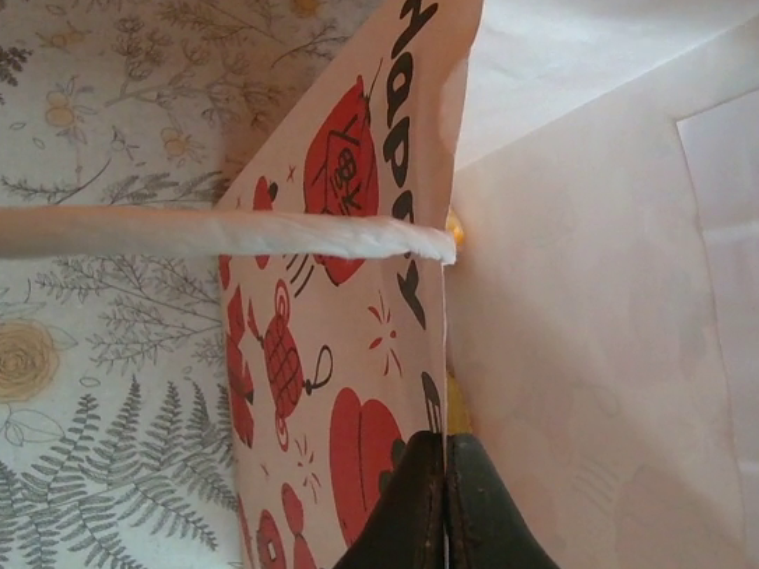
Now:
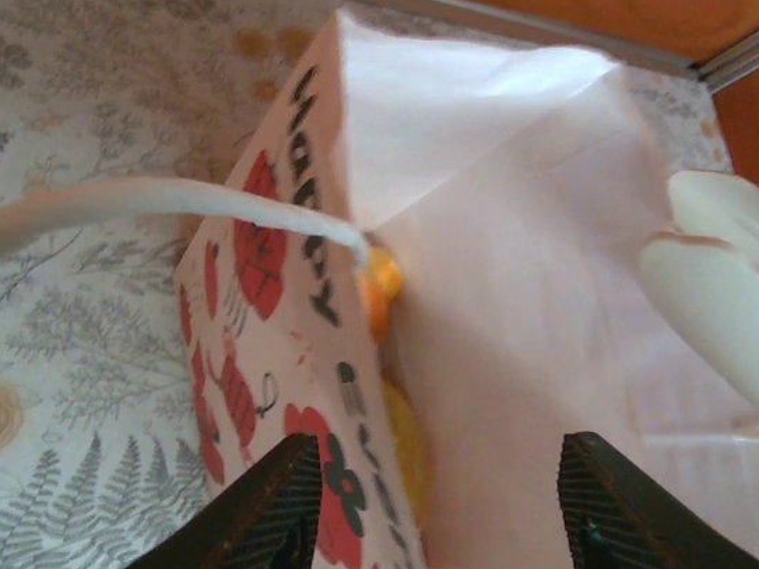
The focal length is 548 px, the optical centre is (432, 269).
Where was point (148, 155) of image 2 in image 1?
[179, 77]
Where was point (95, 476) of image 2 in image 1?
[136, 421]
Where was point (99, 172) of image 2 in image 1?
[126, 96]
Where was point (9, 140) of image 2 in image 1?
[27, 58]
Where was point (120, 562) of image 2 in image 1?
[165, 508]
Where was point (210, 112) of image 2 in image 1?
[244, 28]
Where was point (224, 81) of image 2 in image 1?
out of view
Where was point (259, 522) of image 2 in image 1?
on the gripper
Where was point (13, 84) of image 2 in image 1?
out of view
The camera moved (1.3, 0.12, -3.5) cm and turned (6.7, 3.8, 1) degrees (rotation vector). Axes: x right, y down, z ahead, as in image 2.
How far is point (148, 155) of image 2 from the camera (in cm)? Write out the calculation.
Match in image 1: (179, 77)
Lens distortion: small
Without the rotation = (179, 77) rotated by (-6.7, -3.8, -1) degrees = (140, 146)
Disparity in y = 146 − 155 = -9 px, too small to triangulate
Depth by eye ≈ 35.6 cm
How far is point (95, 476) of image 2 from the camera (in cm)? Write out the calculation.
Match in image 1: (136, 421)
Lens distortion: small
Without the rotation = (136, 421) rotated by (-6.7, -3.8, -1) degrees = (77, 507)
Disparity in y = 507 − 476 = 31 px
Pixels from centre = 507 − 269 = 238 px
Depth = (focal length × move down − pixels from centre × move ahead) / disparity = (548 × 0.12 − 238 × (-3.5)) / 31 = (65.76 − (-833)) / 31 = 898.76 / 31 = 29.0 cm
